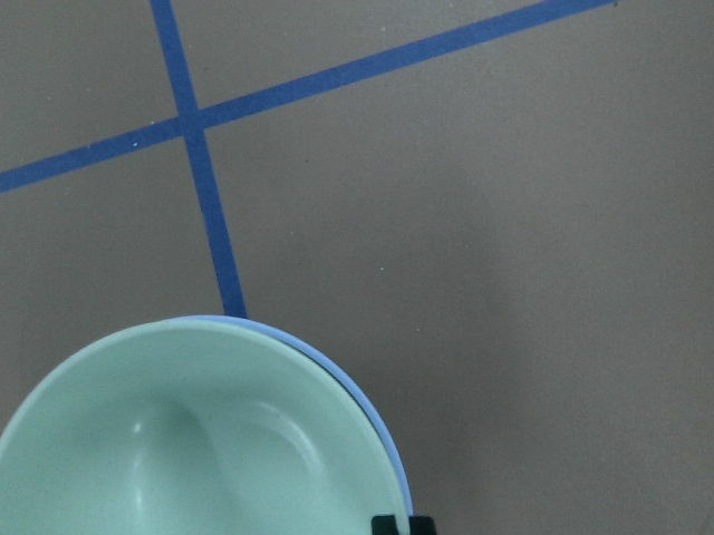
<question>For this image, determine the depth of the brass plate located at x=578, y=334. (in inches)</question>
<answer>I don't see any brass plate in this image.</answer>
<question>Give a pixel on the green bowl, and its distance along the optical axis in inches.</question>
<answer>x=191, y=447, 7.7 inches</answer>
